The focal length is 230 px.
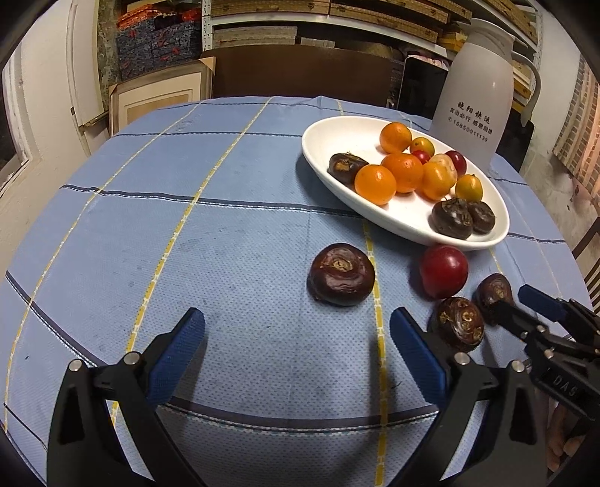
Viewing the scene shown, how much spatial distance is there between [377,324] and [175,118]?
0.49 meters

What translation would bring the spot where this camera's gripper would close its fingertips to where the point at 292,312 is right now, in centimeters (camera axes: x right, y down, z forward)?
(-0.2, 0.6, 0.8)

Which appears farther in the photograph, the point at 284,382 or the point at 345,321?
the point at 345,321

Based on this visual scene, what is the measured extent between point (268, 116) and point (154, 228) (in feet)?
0.96

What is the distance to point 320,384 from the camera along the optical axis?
110 millimetres

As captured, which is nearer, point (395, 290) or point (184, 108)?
point (395, 290)

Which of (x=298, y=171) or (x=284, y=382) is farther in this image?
(x=298, y=171)

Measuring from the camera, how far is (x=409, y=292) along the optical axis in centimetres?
15.1

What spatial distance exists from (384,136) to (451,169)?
98mm

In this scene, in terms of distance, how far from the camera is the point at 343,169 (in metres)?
0.20

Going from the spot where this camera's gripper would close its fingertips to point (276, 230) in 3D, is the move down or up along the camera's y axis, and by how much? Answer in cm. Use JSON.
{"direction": "up", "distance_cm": 4.8}

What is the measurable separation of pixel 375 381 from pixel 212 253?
140 millimetres

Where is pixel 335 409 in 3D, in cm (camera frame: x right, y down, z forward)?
(2.1, 8.8, 10.0)

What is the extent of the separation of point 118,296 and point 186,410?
9.7cm

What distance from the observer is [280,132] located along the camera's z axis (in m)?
0.31

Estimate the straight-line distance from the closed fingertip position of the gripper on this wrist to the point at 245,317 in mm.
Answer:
32

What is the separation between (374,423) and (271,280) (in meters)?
0.11

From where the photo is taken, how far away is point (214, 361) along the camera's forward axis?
11.4 cm

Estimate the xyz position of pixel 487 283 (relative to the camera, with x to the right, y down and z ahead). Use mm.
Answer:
(155, 30, 137)

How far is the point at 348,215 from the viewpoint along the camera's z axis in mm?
200

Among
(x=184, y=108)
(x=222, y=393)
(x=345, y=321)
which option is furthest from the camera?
(x=184, y=108)

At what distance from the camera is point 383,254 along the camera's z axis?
0.17m

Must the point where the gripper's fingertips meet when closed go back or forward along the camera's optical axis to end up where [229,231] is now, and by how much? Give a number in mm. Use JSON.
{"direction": "forward", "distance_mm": 48}

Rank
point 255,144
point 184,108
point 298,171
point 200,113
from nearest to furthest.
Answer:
point 298,171
point 255,144
point 200,113
point 184,108

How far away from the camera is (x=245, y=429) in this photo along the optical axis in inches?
3.55

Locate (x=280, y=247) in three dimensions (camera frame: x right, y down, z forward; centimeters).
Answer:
(-1.2, 0.0, 17.1)

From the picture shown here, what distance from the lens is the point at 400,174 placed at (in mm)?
194
